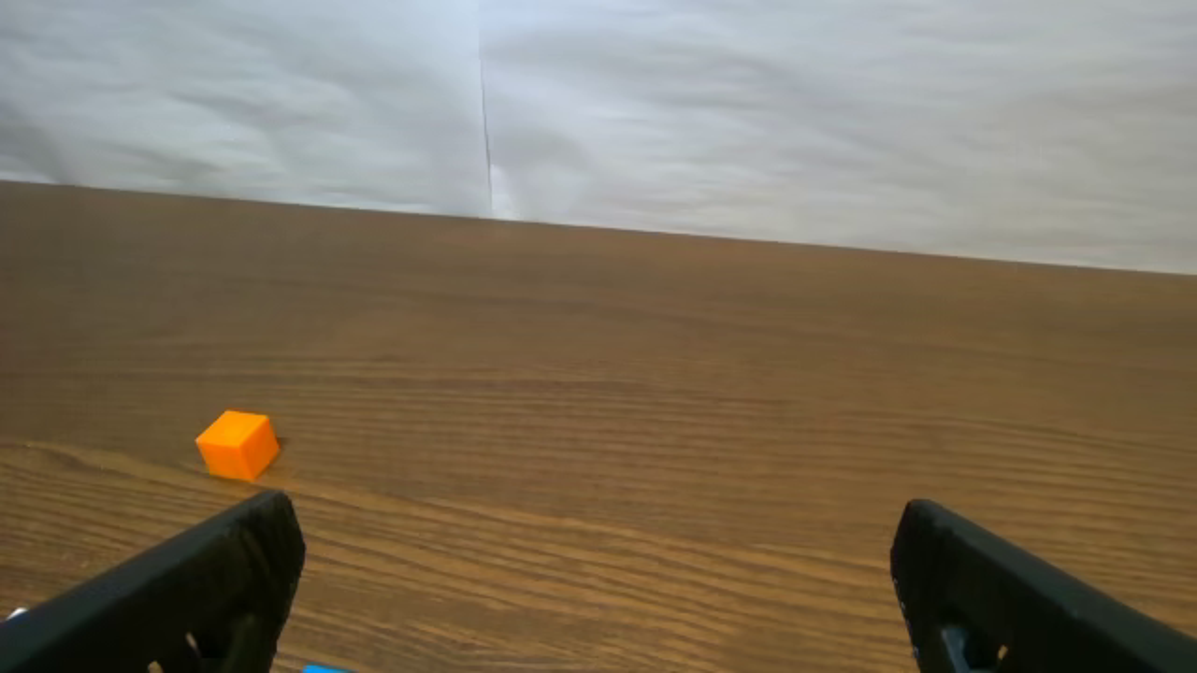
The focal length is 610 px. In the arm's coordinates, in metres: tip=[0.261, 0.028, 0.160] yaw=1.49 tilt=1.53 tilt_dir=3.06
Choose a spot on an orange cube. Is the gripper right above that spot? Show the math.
Orange cube: at (238, 445)
Spot straight below the gripper: below the picture
Gap right in the picture ≈ -0.194 m
Gap up in the picture ≈ 0.182 m
Picture right, in the arm's axes = (cos(yaw), sin(yaw)) = (cos(1.49), sin(1.49)) = (0.081, 0.997)
Picture up, in the arm's axes = (-sin(yaw), cos(yaw)) = (-0.997, 0.081)
Move = gap right × picture right + gap up × picture up = -0.194 × (0.081, 0.997) + 0.182 × (-0.997, 0.081) = (-0.197, -0.179) m
Goal = tip + move = (0.261, 0.028) + (-0.197, -0.179) = (0.064, -0.151) m
Distance to move = √((-0.197)² + (-0.179)²) = 0.266 m
Lined up (within 0.02 m)? 0.266 ≥ 0.02, so no
